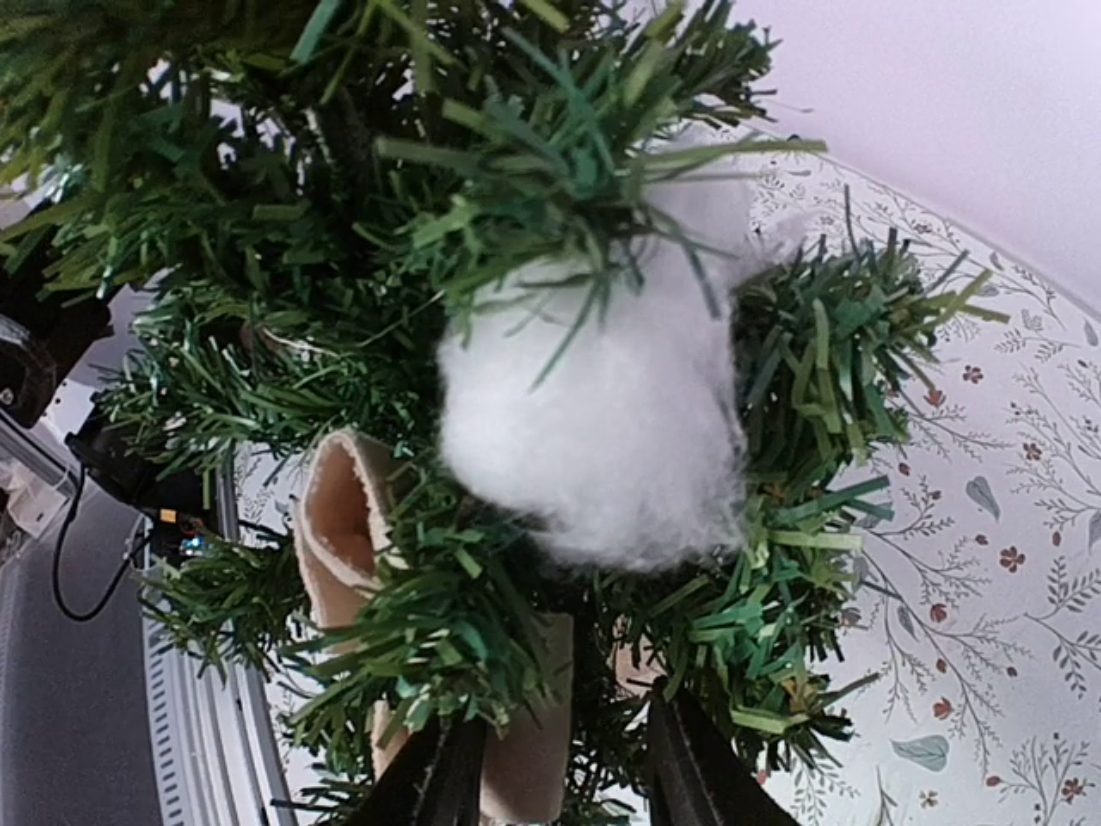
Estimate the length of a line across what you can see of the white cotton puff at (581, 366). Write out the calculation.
Real span ≈ 3.3 cm
Opposite edges: (439, 355), (734, 379)
Apparent span = sqrt((734 - 439)^2 + (379 - 355)^2) = 296 px
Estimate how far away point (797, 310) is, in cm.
7.9
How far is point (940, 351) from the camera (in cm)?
36.7
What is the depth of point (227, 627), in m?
0.136
